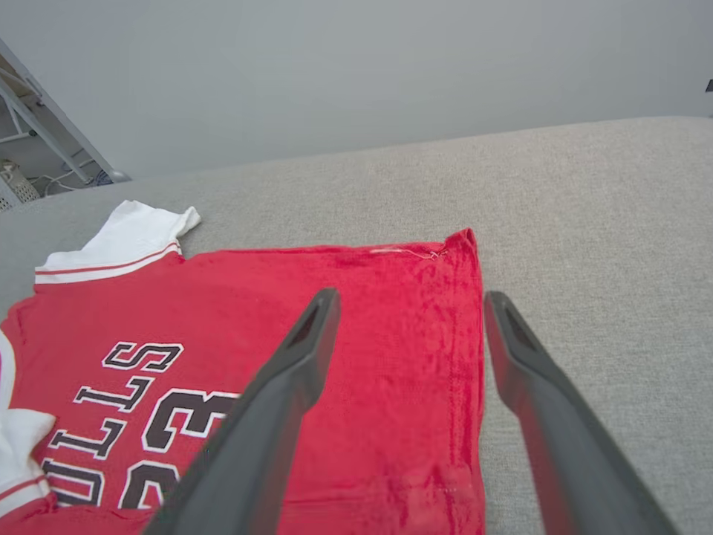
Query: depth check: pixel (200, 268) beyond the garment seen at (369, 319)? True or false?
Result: True.
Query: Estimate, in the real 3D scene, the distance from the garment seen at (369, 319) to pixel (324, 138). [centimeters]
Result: ~51.5 cm.
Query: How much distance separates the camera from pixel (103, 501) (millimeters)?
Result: ~244 mm.
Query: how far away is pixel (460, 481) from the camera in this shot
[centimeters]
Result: ~18.4 cm.
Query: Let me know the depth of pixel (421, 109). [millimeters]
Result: ~611 mm.
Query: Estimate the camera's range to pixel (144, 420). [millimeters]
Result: ~267 mm.
